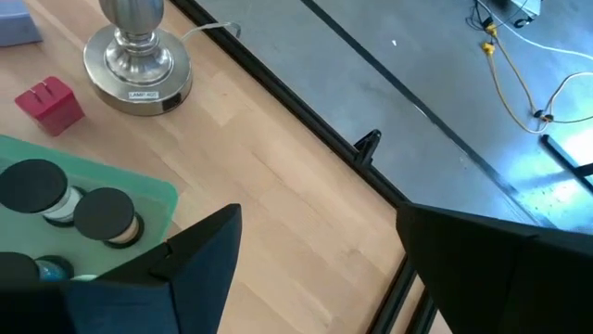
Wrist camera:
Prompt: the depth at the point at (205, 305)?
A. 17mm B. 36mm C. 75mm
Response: C.

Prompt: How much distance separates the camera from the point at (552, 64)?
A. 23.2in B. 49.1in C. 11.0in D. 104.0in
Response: D.

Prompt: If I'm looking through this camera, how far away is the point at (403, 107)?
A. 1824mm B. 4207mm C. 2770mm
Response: A.

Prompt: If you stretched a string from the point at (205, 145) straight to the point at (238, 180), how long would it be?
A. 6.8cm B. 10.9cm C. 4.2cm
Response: A.

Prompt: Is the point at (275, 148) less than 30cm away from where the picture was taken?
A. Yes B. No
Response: B.

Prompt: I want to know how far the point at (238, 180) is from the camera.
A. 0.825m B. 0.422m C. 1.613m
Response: B.

